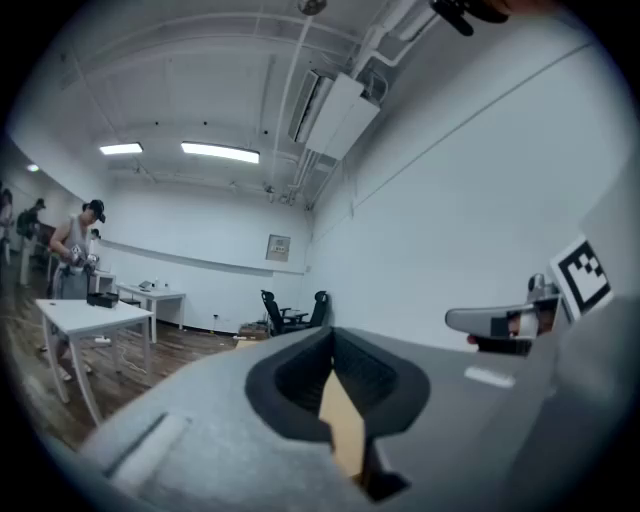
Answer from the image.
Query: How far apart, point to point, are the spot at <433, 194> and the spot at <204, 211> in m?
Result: 3.81 m
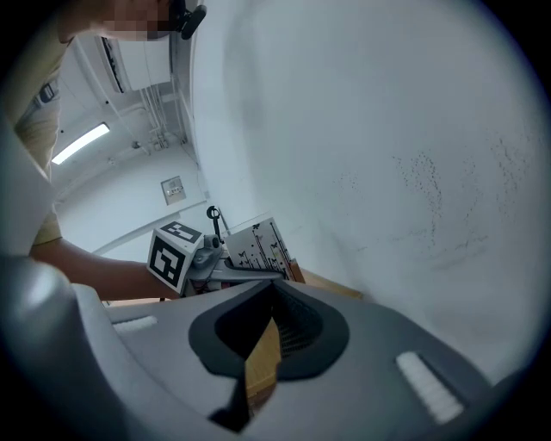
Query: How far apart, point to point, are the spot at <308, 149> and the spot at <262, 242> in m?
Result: 0.16 m
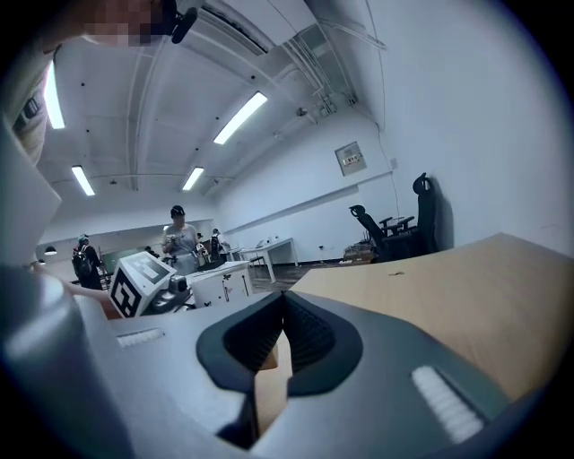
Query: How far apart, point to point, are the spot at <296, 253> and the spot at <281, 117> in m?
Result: 3.13 m
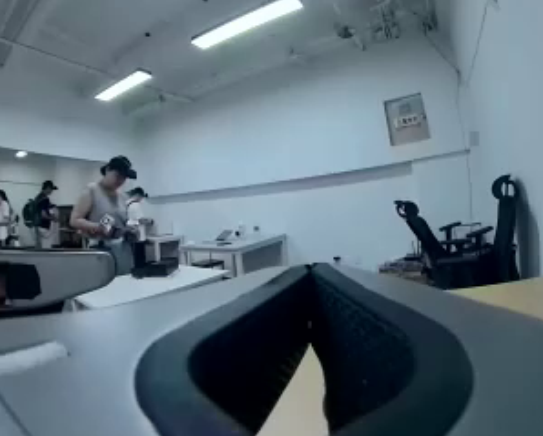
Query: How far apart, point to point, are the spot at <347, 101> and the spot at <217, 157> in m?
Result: 2.24 m
